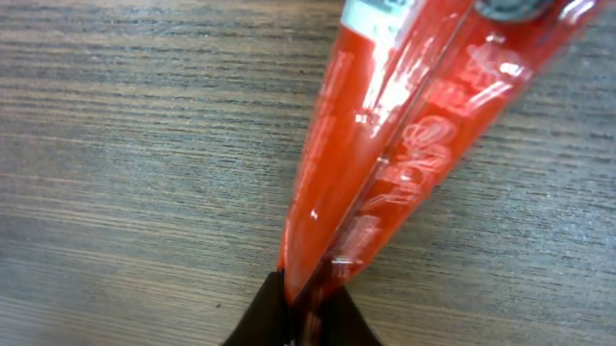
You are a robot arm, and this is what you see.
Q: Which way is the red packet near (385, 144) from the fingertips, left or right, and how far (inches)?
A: Right: 0.7 in.
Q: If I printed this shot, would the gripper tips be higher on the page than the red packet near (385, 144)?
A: No.
